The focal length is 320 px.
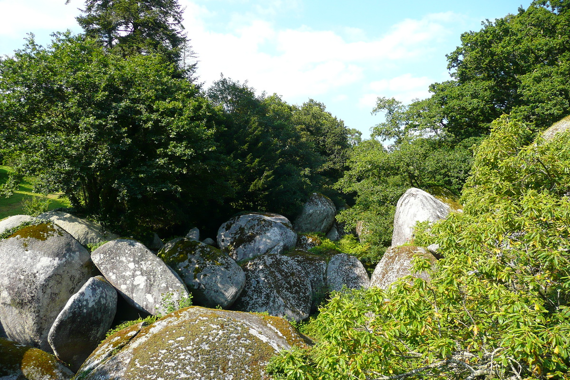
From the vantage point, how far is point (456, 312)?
4.52 meters

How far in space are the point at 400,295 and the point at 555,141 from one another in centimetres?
499

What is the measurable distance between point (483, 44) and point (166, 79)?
64.3 ft

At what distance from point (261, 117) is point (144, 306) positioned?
50.1 ft

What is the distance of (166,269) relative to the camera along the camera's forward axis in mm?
9969

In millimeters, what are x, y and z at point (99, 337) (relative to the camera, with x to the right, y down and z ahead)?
(-5049, 4028, 8625)

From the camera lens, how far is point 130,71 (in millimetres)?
12969

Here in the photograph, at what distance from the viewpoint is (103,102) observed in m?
12.1

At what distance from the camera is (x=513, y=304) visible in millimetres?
3803

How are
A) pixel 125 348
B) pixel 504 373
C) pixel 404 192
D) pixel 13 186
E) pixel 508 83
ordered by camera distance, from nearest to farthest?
pixel 504 373 < pixel 125 348 < pixel 13 186 < pixel 404 192 < pixel 508 83

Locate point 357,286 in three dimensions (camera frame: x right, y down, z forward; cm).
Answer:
(312, 414, 1362)

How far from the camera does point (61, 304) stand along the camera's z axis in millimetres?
9320

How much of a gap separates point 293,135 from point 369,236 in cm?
1060

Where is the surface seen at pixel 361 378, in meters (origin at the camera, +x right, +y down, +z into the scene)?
(0.88, 2.19, 3.67)

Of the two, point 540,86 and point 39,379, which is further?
point 540,86

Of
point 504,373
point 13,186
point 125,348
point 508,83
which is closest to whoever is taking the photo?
point 504,373

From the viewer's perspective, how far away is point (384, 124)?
76.9 feet

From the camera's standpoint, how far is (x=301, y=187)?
2220 cm

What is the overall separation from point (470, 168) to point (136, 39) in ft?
72.3

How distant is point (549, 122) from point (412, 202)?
38.6 ft

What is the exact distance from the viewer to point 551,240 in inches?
169

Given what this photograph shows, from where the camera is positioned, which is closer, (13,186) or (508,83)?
(13,186)
